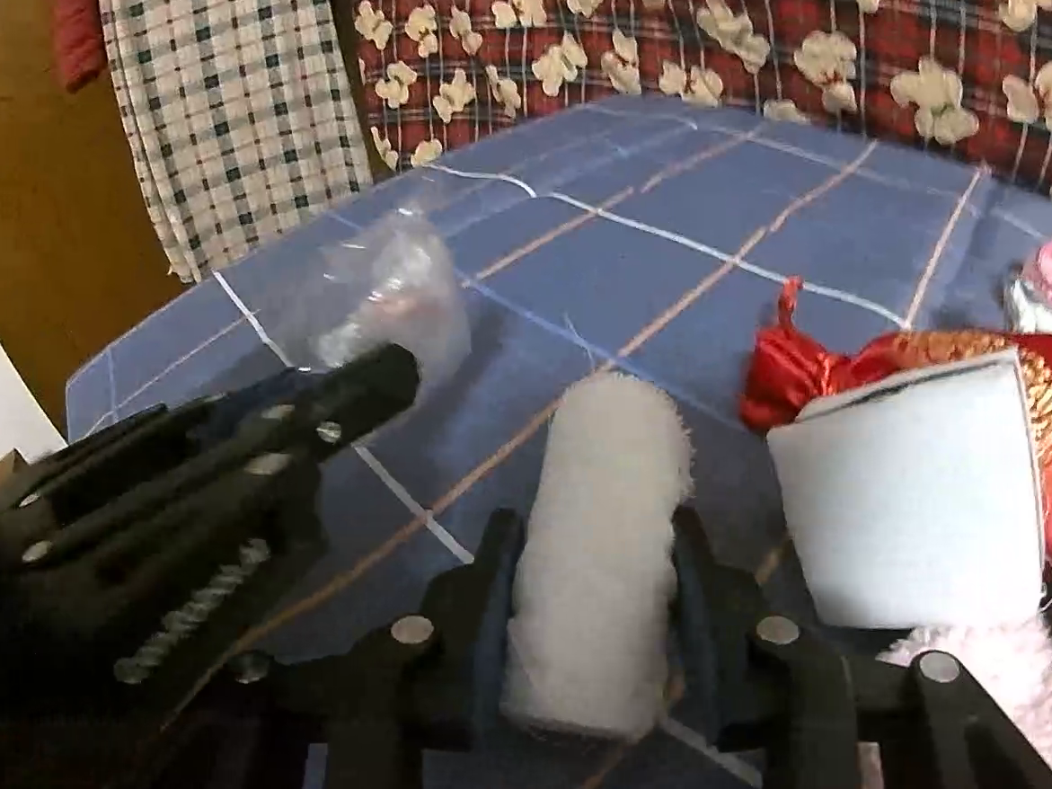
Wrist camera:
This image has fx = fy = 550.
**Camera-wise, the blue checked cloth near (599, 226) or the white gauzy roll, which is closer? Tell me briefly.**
Looks like the white gauzy roll.

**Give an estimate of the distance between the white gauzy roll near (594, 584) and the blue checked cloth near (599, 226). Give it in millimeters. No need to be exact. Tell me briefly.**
roughly 229 mm

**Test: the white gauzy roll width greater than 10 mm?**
Yes.

